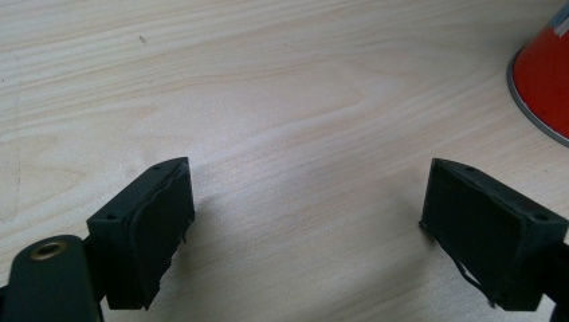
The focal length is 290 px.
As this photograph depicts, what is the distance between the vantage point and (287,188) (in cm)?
10.8

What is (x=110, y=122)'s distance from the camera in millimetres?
122

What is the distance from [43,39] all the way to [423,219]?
0.193m

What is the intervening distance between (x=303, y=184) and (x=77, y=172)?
87 mm

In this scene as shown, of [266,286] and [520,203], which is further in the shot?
[266,286]

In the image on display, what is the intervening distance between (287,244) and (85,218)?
0.238 feet

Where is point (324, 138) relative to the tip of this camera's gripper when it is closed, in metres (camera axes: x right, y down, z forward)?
(0.006, -0.017, 0.005)

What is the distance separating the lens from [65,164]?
4.44 inches

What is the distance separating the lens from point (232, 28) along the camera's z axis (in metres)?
0.150

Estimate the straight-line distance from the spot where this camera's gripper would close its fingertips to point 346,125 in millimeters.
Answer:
29

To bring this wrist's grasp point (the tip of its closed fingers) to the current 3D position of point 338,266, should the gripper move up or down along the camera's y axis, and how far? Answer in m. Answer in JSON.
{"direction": "down", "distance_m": 0.027}

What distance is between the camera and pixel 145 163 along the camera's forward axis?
11.3cm

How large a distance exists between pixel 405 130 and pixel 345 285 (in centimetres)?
6.7

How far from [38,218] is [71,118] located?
0.143 ft

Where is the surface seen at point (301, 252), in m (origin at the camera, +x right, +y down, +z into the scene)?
(0.006, 0.031, 0.098)

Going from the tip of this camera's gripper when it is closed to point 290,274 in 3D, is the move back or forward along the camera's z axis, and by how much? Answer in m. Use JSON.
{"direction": "back", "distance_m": 0.019}

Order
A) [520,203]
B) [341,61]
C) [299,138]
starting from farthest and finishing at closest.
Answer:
[341,61] → [299,138] → [520,203]

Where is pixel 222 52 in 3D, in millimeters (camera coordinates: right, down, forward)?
(-30, -53, 141)

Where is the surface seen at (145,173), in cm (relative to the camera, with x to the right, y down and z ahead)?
(-3.7, 0.3, 7.7)

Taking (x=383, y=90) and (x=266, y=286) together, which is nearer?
(x=266, y=286)

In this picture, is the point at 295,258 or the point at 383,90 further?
the point at 383,90

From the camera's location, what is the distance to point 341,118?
12.3 cm

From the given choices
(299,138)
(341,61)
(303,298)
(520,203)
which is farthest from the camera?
(341,61)

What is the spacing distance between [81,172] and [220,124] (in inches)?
2.22

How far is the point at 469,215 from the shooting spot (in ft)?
0.239

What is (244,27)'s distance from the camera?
0.150 metres

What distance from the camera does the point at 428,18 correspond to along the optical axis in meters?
0.154
